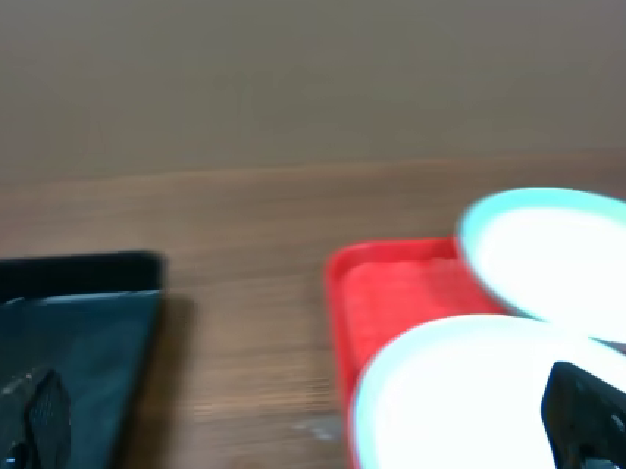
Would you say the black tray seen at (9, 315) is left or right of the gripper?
Left.
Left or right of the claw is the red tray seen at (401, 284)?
Right.
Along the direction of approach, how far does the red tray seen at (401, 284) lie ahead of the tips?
About 25.8cm.
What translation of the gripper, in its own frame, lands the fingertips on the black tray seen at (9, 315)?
Left 23.2cm, then down 15.7cm, then forward 22.8cm.
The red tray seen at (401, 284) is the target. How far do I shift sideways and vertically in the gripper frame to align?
Right 7.8cm, then down 14.7cm.
